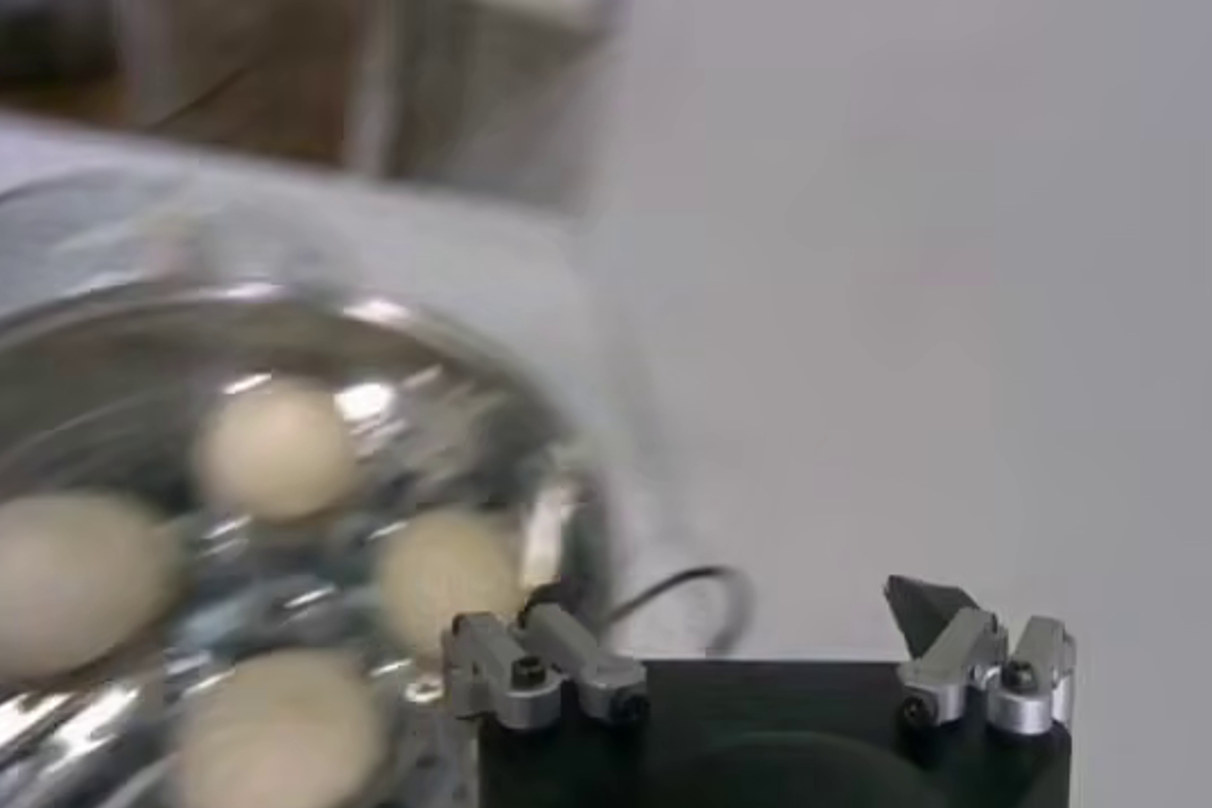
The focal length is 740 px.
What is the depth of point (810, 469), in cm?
52.4
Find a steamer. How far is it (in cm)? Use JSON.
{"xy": [120, 313], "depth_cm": 34.2}
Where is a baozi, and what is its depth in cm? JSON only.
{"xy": [276, 451], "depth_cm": 35.9}
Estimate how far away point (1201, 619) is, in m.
0.286
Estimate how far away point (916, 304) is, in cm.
44.2
